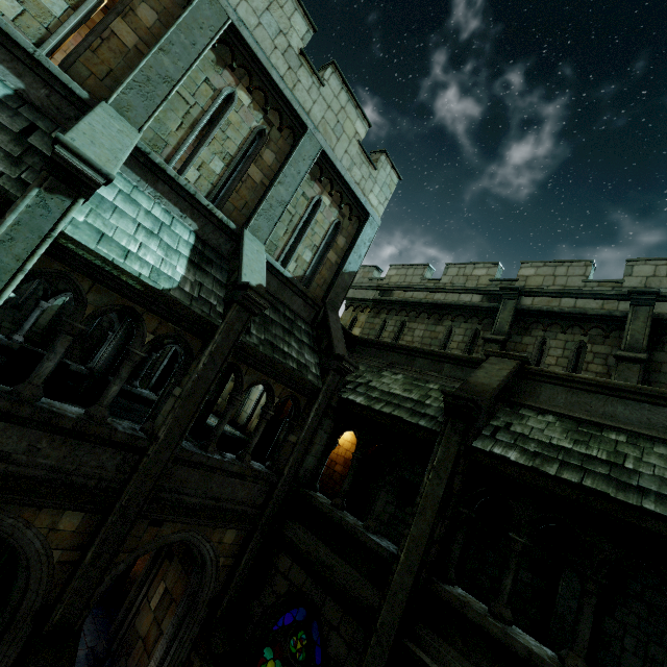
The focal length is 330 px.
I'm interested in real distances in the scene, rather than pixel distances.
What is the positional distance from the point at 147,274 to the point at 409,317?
36.7ft

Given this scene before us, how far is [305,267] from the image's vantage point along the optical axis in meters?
9.58

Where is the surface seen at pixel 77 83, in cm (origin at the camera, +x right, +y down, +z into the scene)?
(-434, -424, 566)

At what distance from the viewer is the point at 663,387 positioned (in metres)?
8.59

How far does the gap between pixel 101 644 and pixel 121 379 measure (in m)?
8.28

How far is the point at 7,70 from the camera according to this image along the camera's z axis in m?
5.06

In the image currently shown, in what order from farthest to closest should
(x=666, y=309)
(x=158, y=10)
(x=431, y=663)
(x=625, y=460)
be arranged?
(x=666, y=309) → (x=158, y=10) → (x=625, y=460) → (x=431, y=663)

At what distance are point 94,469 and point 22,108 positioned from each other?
562 cm

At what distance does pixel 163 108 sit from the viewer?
6.59m

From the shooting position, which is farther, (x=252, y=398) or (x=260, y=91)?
(x=252, y=398)

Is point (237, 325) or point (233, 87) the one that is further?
point (233, 87)

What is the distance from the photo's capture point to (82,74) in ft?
18.7

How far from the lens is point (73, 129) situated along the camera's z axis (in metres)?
4.78

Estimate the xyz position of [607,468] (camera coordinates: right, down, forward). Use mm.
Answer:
(4412, 2177, 5379)

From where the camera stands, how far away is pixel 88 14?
5.64 m

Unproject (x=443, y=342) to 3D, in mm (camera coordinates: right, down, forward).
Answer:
(4301, 347, 13047)

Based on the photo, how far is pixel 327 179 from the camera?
9.73 metres

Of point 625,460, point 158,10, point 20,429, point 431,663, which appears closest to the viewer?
point 20,429

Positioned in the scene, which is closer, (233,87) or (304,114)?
(233,87)

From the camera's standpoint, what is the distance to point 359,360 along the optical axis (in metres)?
10.5

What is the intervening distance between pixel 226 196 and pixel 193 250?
1.74 m

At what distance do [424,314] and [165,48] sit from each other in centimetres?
1157

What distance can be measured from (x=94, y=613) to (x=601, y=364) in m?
16.5
